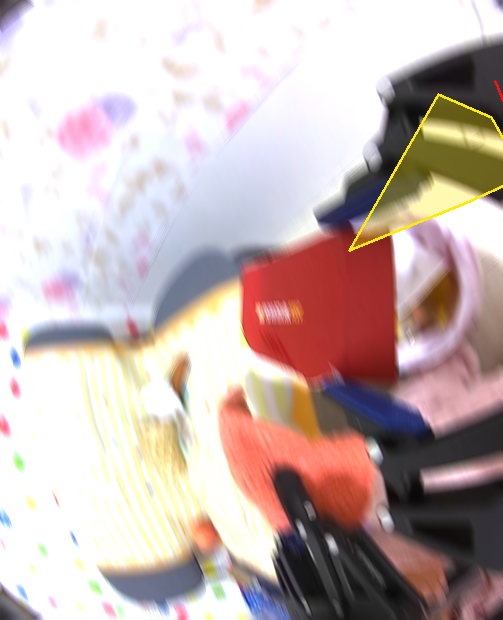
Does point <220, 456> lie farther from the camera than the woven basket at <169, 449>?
no

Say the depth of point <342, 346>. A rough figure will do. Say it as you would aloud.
one hundred eight millimetres

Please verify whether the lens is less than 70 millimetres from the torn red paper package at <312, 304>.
no

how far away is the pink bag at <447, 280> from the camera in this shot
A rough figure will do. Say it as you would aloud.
four hundred three millimetres

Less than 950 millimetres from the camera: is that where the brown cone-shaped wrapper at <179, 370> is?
yes

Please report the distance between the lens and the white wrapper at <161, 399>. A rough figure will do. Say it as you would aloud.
four hundred fifty-four millimetres

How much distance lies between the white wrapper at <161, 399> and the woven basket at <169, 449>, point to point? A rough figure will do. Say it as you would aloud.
one hundred twelve millimetres

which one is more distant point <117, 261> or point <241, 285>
point <117, 261>

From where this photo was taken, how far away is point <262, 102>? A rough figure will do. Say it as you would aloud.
three hundred seventy-five millimetres

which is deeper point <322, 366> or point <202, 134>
point <202, 134>

